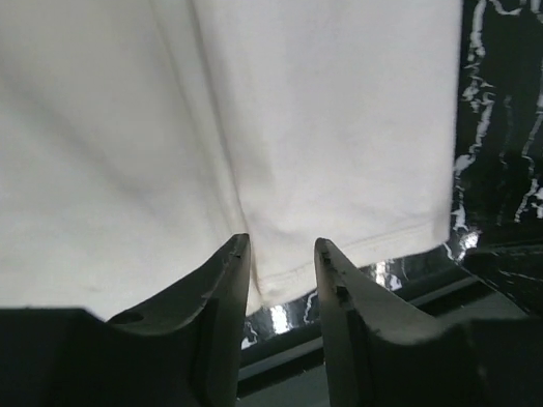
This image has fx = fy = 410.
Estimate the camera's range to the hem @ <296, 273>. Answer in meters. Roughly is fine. 0.21 m
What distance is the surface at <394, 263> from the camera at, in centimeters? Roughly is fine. 25 cm
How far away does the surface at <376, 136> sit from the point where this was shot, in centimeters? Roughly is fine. 19 cm
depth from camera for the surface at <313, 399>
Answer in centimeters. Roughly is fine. 29 cm
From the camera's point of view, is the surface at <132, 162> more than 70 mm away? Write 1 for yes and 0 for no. 1
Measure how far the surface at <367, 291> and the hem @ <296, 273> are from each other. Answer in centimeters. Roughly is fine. 12 cm
